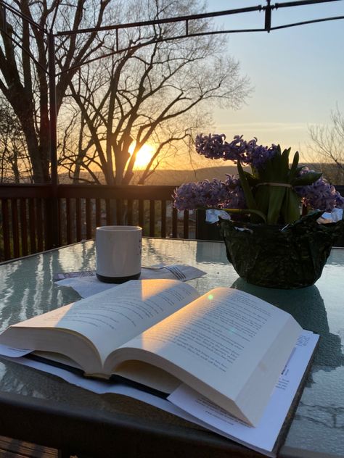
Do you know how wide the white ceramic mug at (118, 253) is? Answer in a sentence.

The white ceramic mug at (118, 253) has a width of 9.3cm.

